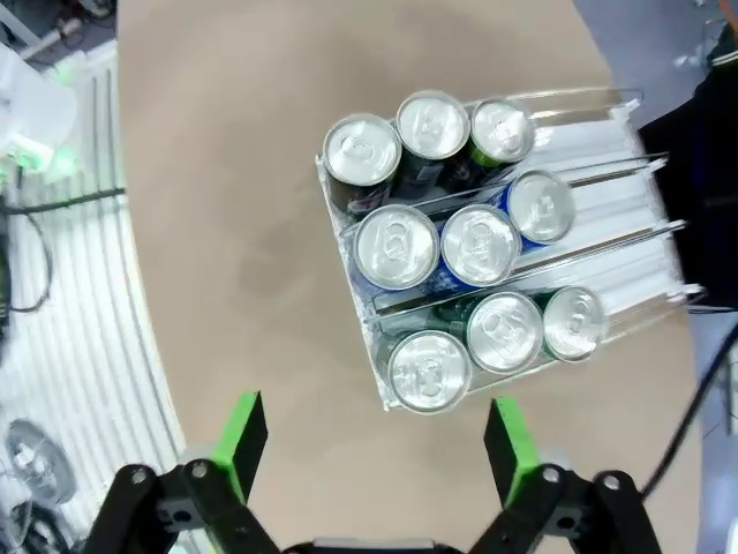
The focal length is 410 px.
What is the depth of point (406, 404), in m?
0.243
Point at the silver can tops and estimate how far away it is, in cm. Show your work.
Location: (479, 245)
Edge pixels: (459, 211), (500, 280)
Apparent size = sqrt((500 - 459)**2 + (280 - 211)**2) = 80 px
Real size ~ 5.0 cm
Depth = focal length * real size / apparent size = 410 * 5.0 / 80 = 25.6 cm
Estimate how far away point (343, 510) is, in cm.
37.2
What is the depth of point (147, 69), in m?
0.387
